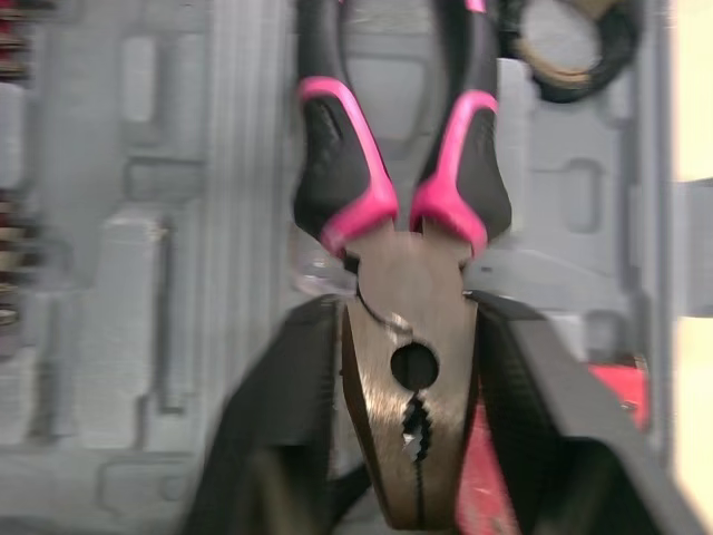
Would you say the pliers seen at (407, 368) lies more than 3.6 centimetres from where the camera is? Write 1 for yes and 0 for no.
1
How distant is pixel (650, 46) from the pliers seen at (407, 368)? Use cm. No need to be exact. Don't use digits.
Fourteen centimetres
Ranking pixel (476, 180) and pixel (533, 172) by distance from the camera, which comes out farther?
Pixel (533, 172)
Tell me how far into the scene pixel (199, 113) sits, measured from the camera. Use cm. No need to be exact. Don't use digits.
Fourteen centimetres
Depth of pixel (650, 46) from the viewer? Use cm. No need to be exact. Don't use digits.
Fourteen centimetres
What's the range from the camera to pixel (114, 259)? Use cm. No need to be exact. Don't use digits.
Thirteen centimetres
